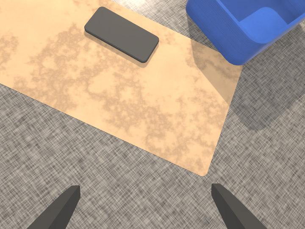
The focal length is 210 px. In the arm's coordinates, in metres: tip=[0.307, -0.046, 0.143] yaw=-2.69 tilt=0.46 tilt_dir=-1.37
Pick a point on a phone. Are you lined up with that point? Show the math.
Phone: at (122, 34)
Going straight down, the gripper lands at: (131, 180)
Offset right in the image ≈ -0.025 m
Offset up in the image ≈ 0.304 m
Image right, in the arm's axes = (cos(yaw), sin(yaw)) = (cos(-2.69), sin(-2.69)) = (-0.900, -0.436)
Image up, in the arm's axes = (-sin(yaw), cos(yaw)) = (0.436, -0.900)
Move = offset right × image right + offset up × image up = -0.025 × (-0.900, -0.436) + 0.304 × (0.436, -0.900) = (0.155, -0.263) m
Goal = tip + move = (0.307, -0.046) + (0.155, -0.263) = (0.462, -0.309) m
Length of the move = √(0.155² + (-0.263)²) = 0.305 m
Lined up (within 0.02 m)? 0.305 ≥ 0.02, so no
